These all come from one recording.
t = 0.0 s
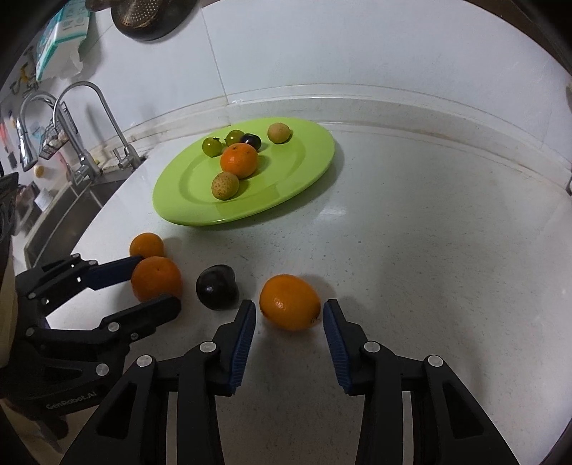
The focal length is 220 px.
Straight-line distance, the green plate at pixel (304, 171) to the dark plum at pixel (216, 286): 128 mm.
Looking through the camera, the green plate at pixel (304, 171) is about 194 mm away.
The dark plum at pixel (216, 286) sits 126 mm from the camera.
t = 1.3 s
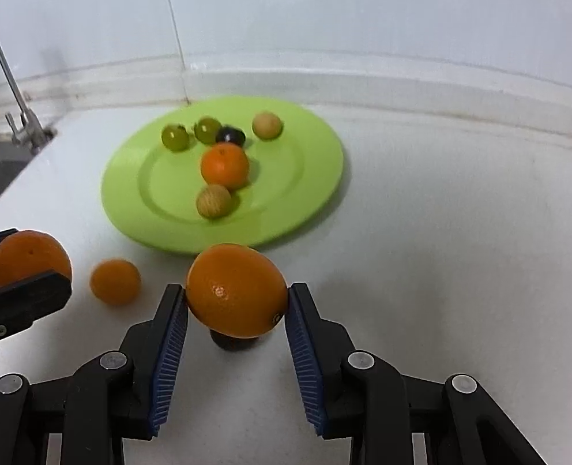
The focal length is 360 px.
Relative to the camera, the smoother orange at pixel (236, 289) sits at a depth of 108 mm.
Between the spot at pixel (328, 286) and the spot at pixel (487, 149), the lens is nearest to the spot at pixel (328, 286).
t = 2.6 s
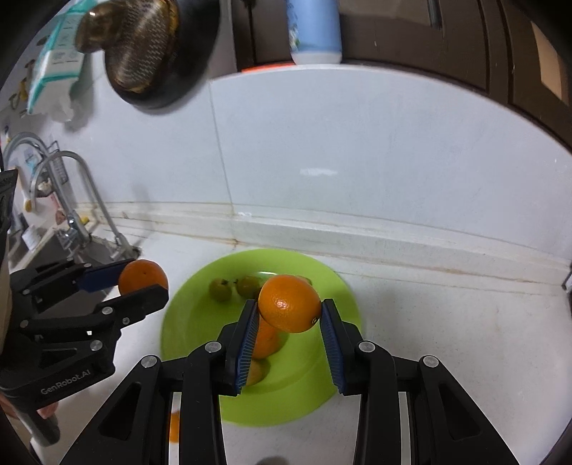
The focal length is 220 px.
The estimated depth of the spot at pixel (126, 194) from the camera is 377 mm.
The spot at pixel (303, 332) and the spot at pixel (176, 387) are 170 mm apart.
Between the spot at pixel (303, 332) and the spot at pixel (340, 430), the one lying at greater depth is the spot at pixel (303, 332).
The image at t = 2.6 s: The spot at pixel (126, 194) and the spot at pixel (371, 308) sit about 507 mm from each other.
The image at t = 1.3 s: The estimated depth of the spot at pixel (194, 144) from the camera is 342 mm.
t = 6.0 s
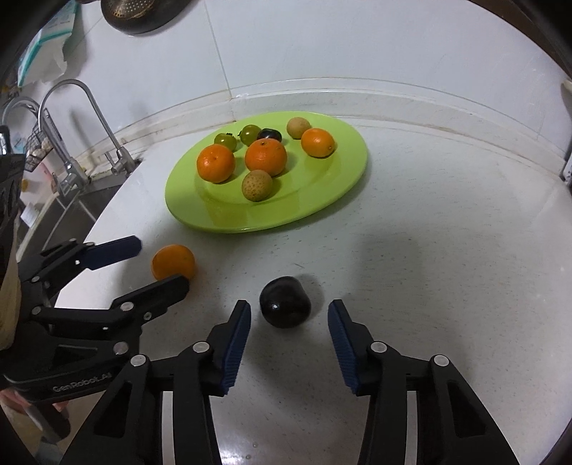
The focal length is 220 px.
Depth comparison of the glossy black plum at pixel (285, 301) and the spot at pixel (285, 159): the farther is the spot at pixel (285, 159).
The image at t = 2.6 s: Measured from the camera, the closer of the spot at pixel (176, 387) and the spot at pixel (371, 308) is the spot at pixel (176, 387).
